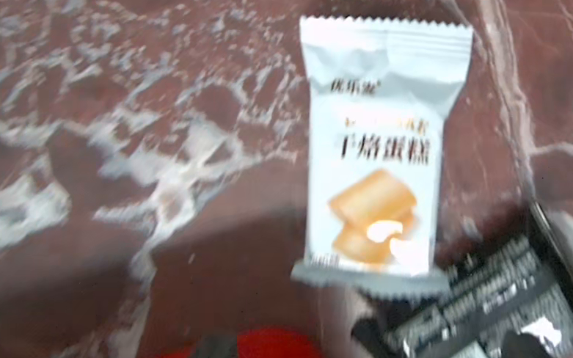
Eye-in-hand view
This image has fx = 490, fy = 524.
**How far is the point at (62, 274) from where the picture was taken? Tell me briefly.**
21.5 cm.

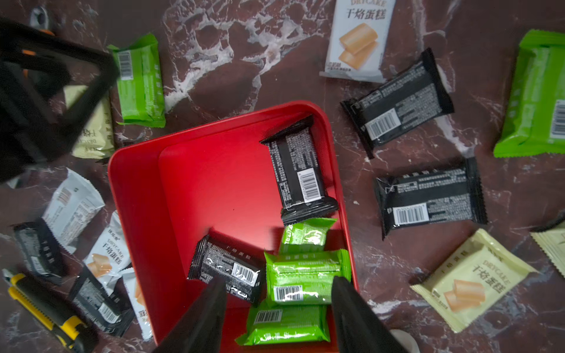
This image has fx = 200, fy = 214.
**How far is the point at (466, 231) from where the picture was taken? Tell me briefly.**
18.3 cm.

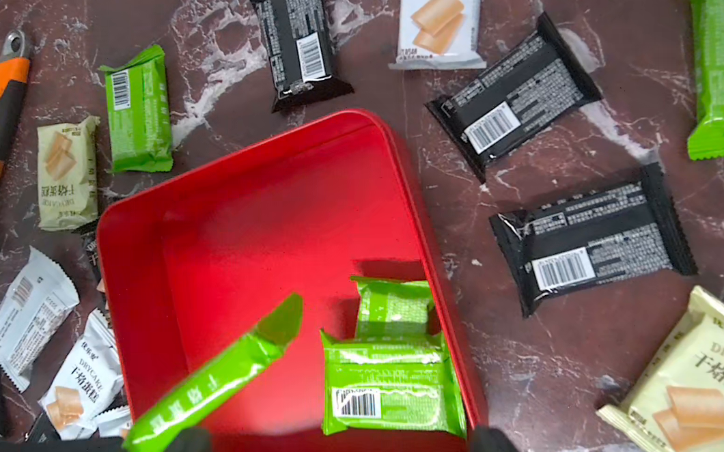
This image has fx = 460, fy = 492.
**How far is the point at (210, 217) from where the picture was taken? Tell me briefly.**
31.2 cm.

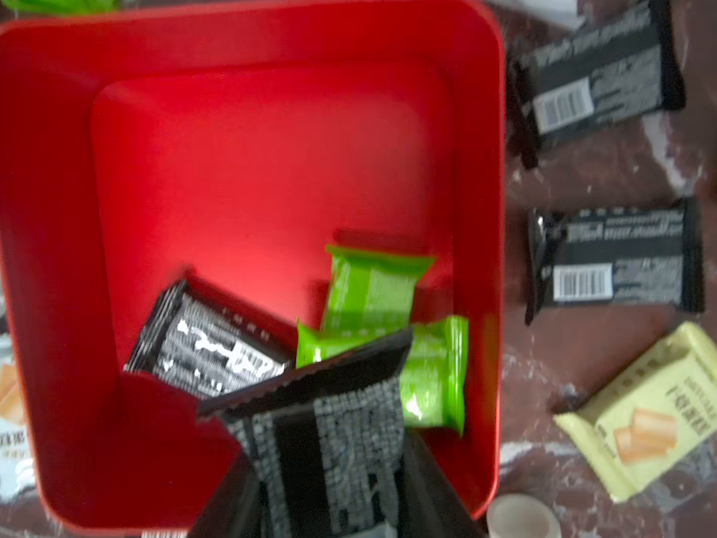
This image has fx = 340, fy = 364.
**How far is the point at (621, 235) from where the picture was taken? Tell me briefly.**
17.4 cm.

